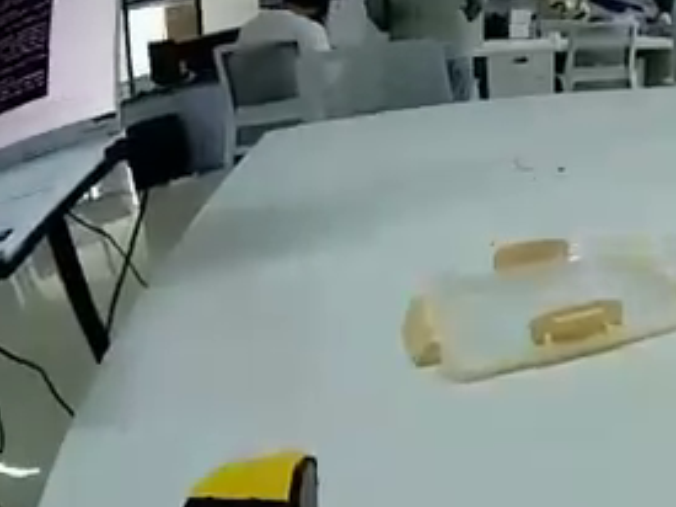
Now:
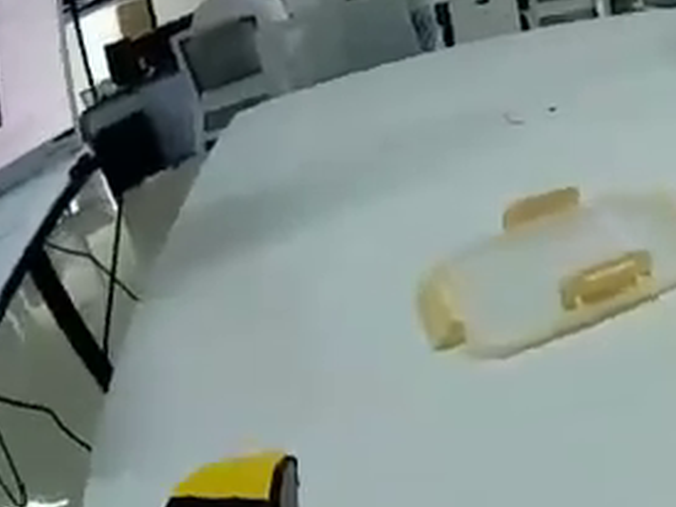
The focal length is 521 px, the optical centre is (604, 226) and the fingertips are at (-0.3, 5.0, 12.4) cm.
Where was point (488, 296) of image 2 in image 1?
[466, 323]
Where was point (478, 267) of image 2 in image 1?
[463, 299]
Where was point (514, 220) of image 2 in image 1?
[505, 262]
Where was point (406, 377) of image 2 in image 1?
[385, 389]
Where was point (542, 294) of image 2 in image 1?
[516, 330]
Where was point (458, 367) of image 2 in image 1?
[433, 386]
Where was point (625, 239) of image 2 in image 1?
[601, 290]
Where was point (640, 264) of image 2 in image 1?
[609, 313]
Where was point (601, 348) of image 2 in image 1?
[569, 384]
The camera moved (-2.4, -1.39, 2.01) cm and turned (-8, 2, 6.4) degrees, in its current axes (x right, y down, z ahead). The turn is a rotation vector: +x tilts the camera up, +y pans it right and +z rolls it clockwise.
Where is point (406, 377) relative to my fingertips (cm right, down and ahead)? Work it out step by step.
In image 1: (385, 389)
Lens distortion: too large to triangulate
Depth by eye ≈ 27.1 cm
Right of the camera ≈ -11.1 cm
Down from the camera ≈ 8.6 cm
From the fingertips = (right, down, depth) - fingertips = (-11.1, 8.6, 27.1) - (-0.3, 5.0, 12.4) = (-10.8, 3.6, 14.7) cm
If I closed now, would that point be between the fingertips? no
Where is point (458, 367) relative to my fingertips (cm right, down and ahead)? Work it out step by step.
In image 1: (433, 386)
Lens distortion: too large to triangulate
Depth by eye ≈ 27.7 cm
Right of the camera ≈ -8.2 cm
Down from the camera ≈ 7.9 cm
From the fingertips = (right, down, depth) - fingertips = (-8.2, 7.9, 27.7) - (-0.3, 5.0, 12.4) = (-7.9, 2.9, 15.3) cm
If I closed now, would that point be between the fingertips? no
